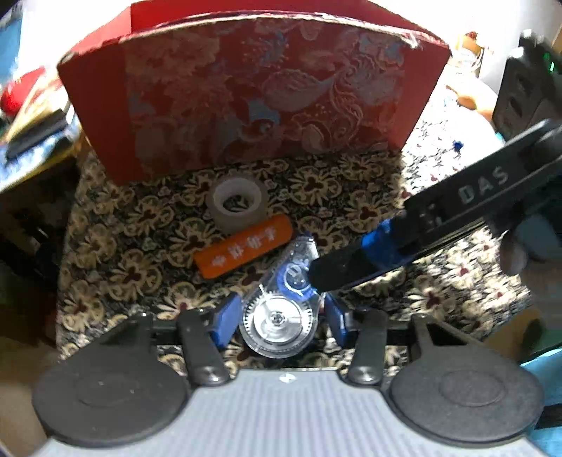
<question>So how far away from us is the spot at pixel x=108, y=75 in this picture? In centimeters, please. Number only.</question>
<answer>11.1</answer>
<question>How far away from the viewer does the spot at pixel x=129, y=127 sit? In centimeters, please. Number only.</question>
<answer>15.3</answer>
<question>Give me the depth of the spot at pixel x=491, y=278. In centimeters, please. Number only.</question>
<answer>17.5</answer>
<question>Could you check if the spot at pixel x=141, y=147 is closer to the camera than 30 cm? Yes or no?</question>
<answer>yes</answer>
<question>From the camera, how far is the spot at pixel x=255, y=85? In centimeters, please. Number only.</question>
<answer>15.6</answer>
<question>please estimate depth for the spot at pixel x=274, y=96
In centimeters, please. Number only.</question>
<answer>16.8</answer>
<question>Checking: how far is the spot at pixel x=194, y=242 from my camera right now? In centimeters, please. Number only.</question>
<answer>17.3</answer>
